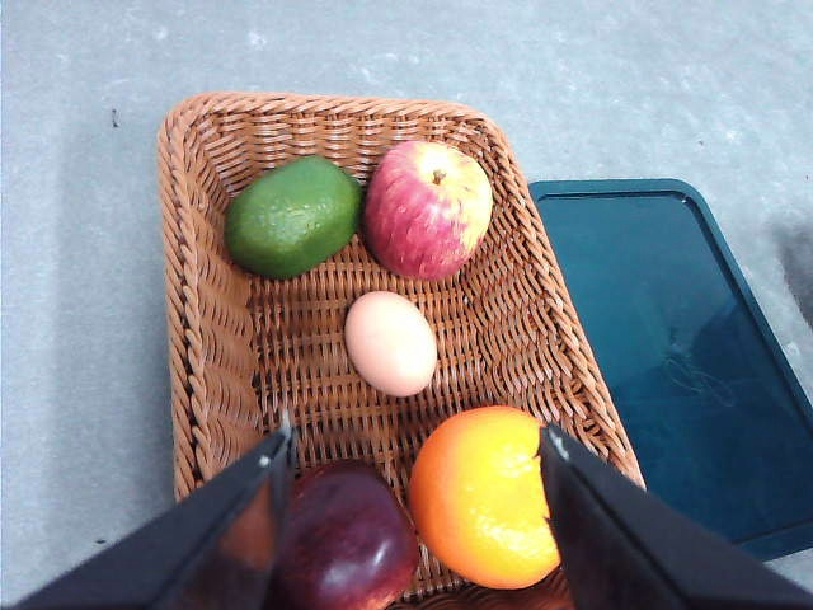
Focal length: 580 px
Query: To keep a tool well away from the green fruit @ 295,216, on which side of the orange @ 478,505 should it wait, right or left in the image?
Result: right
Query: Keeping the green fruit @ 295,216 visible while masking the orange @ 478,505, from which side of the image should a card slide in: left or right?
Result: right
Query: If you stood where the camera is, facing the same way, which way, right or left, would you turn your head to look straight at the basket @ 255,342?
Result: left
